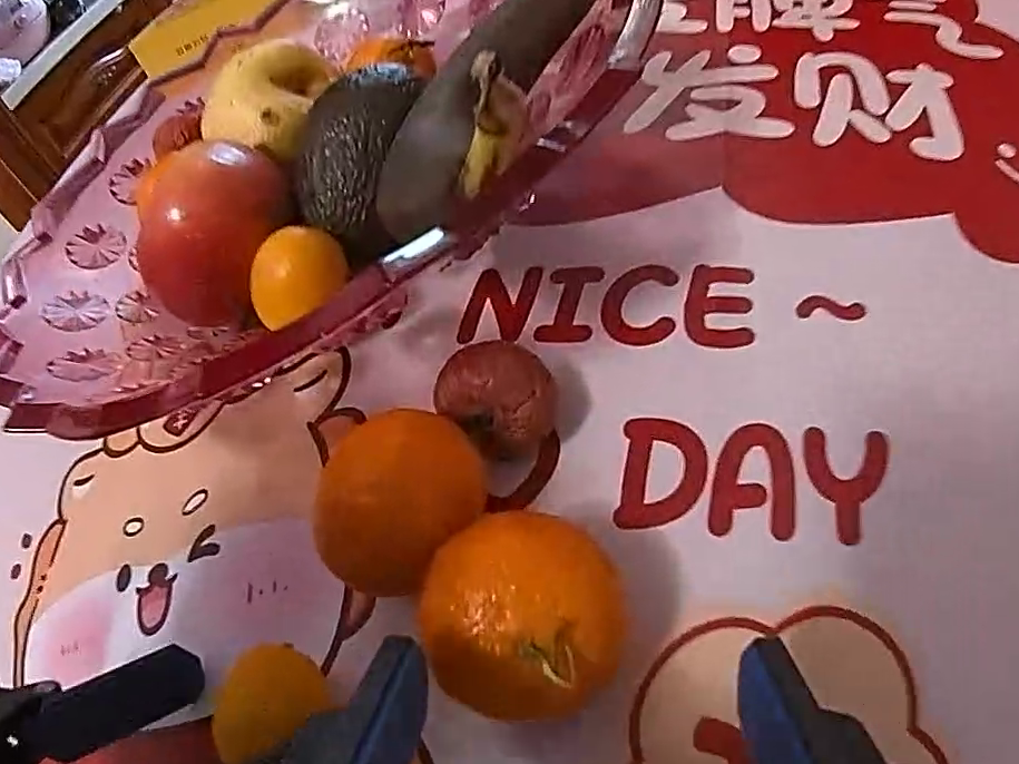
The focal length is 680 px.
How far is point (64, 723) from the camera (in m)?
0.13
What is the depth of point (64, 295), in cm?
21.0
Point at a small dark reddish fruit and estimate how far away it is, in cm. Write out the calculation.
Pixel: (496, 387)
Edge pixels: (454, 353), (545, 437)
Apparent size = sqrt((545 - 454)^2 + (437 - 353)^2) = 124 px
Physical size ≈ 3.2 cm
Depth = focal length * physical size / apparent size = 680 * 3.2 / 124 = 17.5 cm
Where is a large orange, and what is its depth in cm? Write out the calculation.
Pixel: (520, 608)
Edge pixels: (522, 511), (522, 720)
Apparent size = 720 - 511 = 209 px
Physical size ≈ 4.2 cm
Depth = focal length * physical size / apparent size = 680 * 4.2 / 209 = 13.7 cm
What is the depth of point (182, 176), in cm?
18.5
